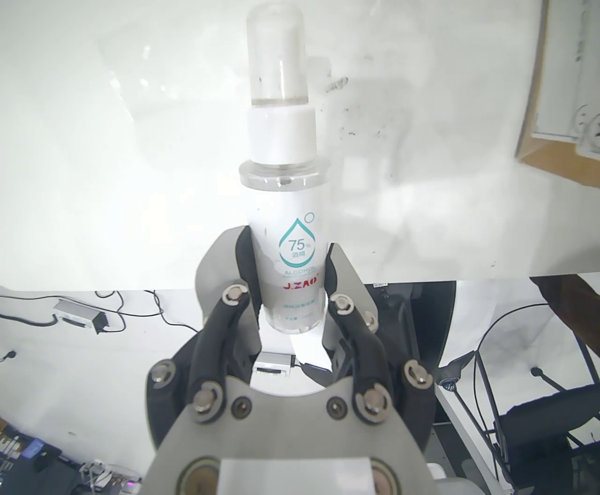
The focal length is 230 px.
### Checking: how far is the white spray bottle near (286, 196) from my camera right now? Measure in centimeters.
I'd estimate 9.0cm.

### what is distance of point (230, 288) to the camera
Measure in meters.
Roughly 0.090m.

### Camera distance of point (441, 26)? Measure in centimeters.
Approximately 10.5cm.

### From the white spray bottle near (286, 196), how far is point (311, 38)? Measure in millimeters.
I'd say 95mm.

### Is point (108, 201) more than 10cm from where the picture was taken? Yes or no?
Yes

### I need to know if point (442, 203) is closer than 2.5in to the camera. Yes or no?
No

